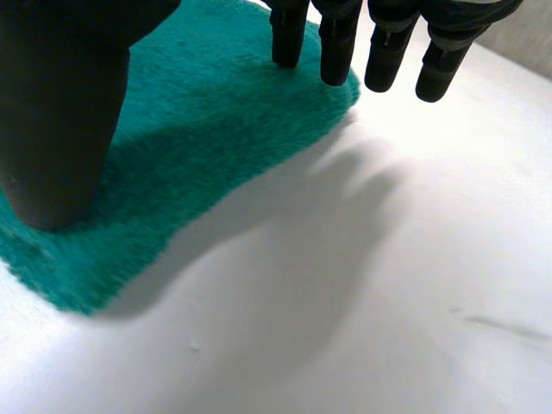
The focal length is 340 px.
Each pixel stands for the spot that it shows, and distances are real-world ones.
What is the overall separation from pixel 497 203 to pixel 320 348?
16.9cm

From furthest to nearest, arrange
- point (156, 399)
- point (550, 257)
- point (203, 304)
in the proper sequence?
point (550, 257)
point (203, 304)
point (156, 399)

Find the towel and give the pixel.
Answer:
(199, 139)

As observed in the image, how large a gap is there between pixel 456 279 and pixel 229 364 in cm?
11.8

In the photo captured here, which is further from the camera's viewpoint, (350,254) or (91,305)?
(350,254)

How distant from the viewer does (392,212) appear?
0.189 metres

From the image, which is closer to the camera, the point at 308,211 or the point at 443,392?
the point at 443,392

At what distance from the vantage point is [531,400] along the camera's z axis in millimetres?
133

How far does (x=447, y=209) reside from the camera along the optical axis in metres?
0.204

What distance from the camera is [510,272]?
0.179m

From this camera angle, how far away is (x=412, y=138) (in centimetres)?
25.1

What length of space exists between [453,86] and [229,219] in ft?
1.020

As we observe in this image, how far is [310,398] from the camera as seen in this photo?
118mm

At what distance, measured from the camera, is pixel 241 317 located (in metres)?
0.130

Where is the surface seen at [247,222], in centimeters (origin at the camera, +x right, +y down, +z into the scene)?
(-1.2, 0.9, 16.0)

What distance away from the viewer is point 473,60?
18.08 inches

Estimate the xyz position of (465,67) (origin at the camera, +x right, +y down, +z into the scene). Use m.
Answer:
(0.241, -0.171, 0.421)

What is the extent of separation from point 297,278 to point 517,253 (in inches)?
5.37
